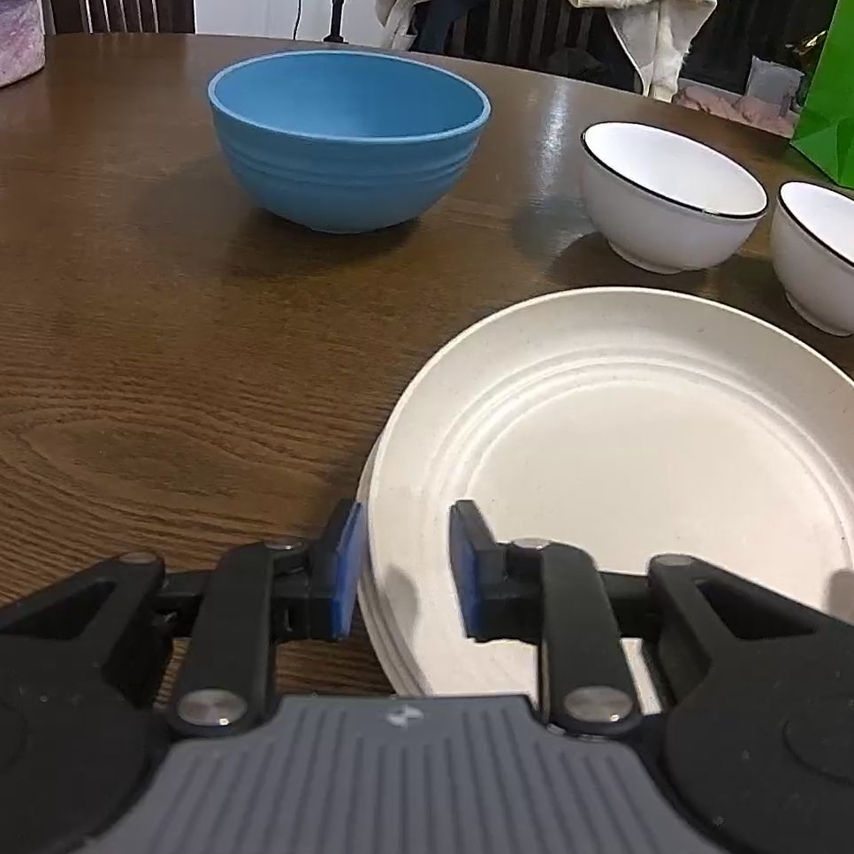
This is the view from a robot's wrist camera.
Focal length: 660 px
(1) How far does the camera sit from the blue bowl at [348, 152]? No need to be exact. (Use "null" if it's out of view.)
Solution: Its depth is about 28 cm.
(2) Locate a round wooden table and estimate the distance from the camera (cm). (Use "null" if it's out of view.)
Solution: [57, 329], 27 cm
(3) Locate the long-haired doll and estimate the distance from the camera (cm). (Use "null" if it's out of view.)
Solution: null
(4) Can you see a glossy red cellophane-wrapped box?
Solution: no
